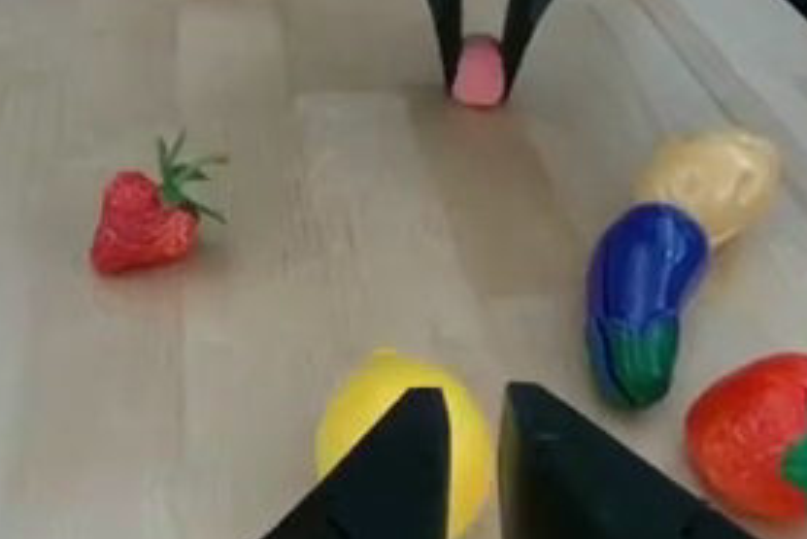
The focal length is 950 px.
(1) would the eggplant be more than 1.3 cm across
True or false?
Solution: True.
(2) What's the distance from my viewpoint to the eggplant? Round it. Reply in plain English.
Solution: Looks like 29 cm.
